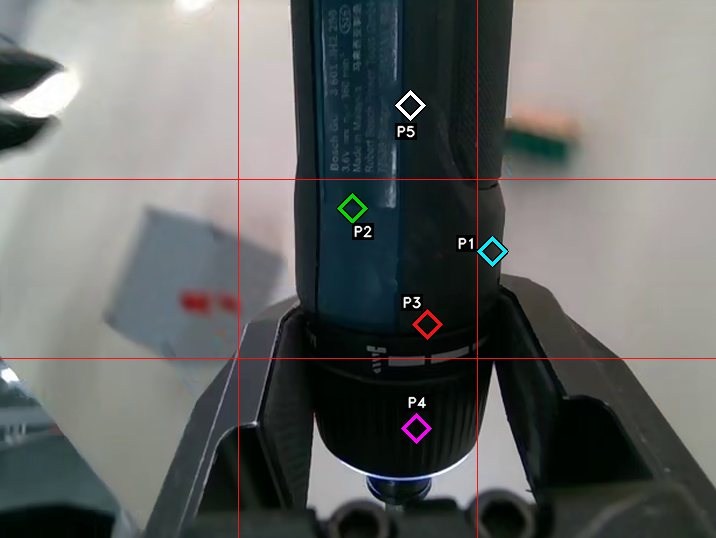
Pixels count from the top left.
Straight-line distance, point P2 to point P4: 1.6 inches.
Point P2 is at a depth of 2.7 inches.
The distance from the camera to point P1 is 2.9 inches.
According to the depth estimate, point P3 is 2.8 inches from the camera.
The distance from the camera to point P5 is 2.5 inches.
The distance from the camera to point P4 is 3.1 inches.
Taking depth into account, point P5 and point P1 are 1.1 inches apart.
